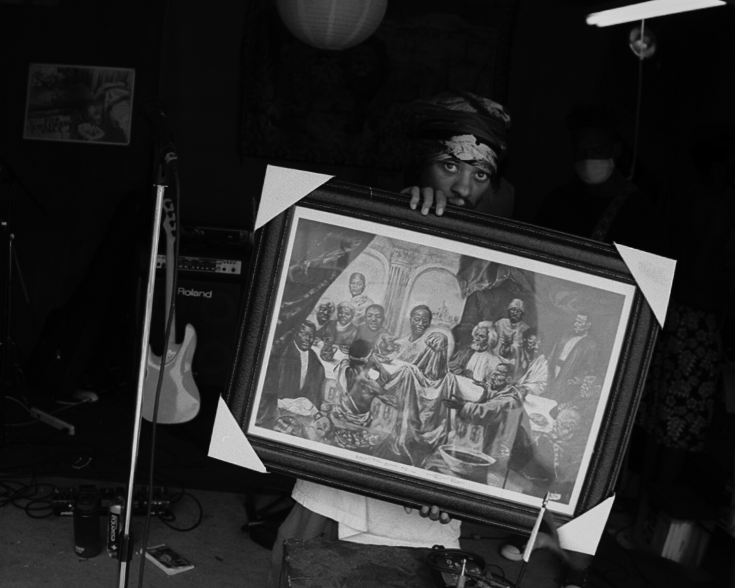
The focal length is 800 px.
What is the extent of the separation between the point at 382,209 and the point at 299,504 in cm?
74

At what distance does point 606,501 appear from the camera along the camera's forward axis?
1653 mm

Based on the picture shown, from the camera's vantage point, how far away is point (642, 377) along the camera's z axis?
1638mm

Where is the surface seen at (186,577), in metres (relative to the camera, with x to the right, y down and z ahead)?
(-0.68, 1.06, 2.98)

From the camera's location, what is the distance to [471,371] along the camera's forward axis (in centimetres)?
167

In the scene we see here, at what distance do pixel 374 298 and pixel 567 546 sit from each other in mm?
655

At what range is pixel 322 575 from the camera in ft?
4.78

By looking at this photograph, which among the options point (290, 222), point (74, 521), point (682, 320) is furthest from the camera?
point (682, 320)

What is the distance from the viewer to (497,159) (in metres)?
1.95

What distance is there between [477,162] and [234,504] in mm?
2332

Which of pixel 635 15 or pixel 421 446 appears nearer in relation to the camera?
pixel 421 446

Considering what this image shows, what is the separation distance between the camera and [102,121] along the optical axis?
16.9 ft

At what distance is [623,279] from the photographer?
1638 millimetres

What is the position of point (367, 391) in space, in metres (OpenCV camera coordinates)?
(0.00, 0.20, 1.68)

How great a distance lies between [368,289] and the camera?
1659mm

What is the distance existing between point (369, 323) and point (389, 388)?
15cm

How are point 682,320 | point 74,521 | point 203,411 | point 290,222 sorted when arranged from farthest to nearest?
1. point 203,411
2. point 682,320
3. point 74,521
4. point 290,222

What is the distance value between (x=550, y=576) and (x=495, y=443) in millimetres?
1867

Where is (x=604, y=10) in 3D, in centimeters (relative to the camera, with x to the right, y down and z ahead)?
(121, -145, 407)

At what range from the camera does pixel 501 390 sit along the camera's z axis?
167 cm

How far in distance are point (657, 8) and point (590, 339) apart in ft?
7.99

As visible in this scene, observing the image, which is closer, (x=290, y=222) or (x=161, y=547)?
(x=290, y=222)

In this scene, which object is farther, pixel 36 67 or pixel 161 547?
pixel 36 67
